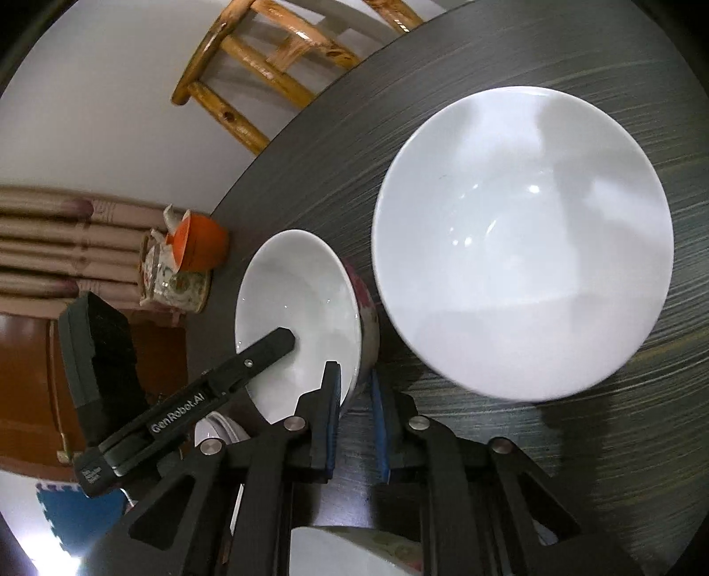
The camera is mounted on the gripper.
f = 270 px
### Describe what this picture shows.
A black robotic gripper is close to white bowls on a dark table, with a wooden chair and some curtains in the background.

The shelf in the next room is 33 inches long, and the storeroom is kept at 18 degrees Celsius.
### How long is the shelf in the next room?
The shelf in the next room is 33 inches long.

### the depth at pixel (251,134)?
Approx. 15 inches.

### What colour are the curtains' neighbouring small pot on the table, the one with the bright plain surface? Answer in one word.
Orange

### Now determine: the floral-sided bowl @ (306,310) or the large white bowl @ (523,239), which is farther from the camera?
The floral-sided bowl.

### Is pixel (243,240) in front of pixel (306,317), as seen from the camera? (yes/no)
No.

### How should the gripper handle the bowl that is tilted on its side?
Grip it gently by the rim and lift it slowly so that it doesn't slip or chip.

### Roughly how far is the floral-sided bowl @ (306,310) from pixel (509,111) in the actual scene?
Approx. 6 inches.

